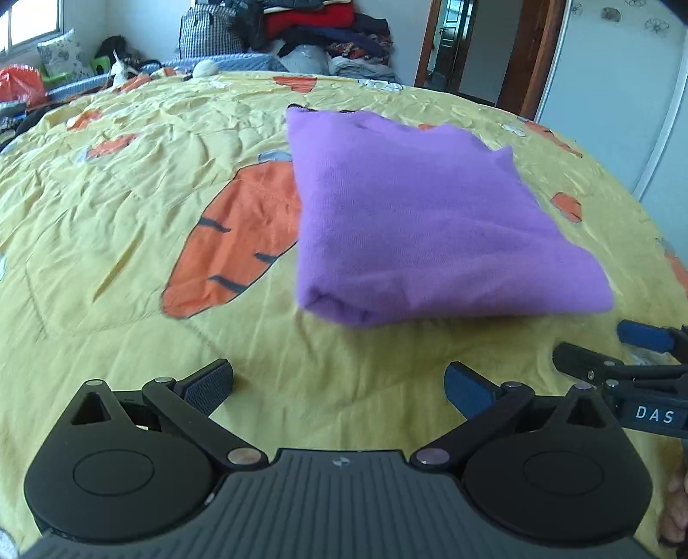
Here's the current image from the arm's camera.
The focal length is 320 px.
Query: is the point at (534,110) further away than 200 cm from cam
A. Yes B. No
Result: B.
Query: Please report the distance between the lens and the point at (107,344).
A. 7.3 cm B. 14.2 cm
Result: B.
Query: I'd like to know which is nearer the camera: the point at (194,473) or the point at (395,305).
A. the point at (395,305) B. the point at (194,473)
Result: B.
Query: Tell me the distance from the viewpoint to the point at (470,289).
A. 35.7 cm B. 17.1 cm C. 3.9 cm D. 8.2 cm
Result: B.
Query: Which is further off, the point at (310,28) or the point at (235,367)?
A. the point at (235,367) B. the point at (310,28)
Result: B.
